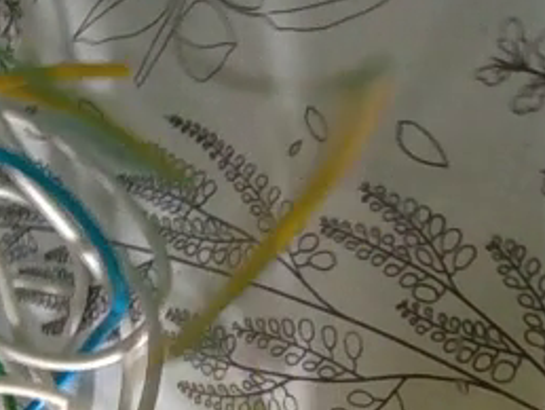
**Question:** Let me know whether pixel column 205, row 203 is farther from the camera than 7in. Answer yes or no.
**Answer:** no

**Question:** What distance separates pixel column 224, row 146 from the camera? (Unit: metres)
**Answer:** 0.103m

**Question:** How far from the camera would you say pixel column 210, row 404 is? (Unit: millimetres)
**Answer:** 107mm

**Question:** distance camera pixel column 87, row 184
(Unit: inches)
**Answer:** 4.5in

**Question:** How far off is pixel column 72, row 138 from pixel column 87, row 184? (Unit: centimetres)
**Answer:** 0.7cm

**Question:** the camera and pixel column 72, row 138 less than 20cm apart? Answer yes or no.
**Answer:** yes

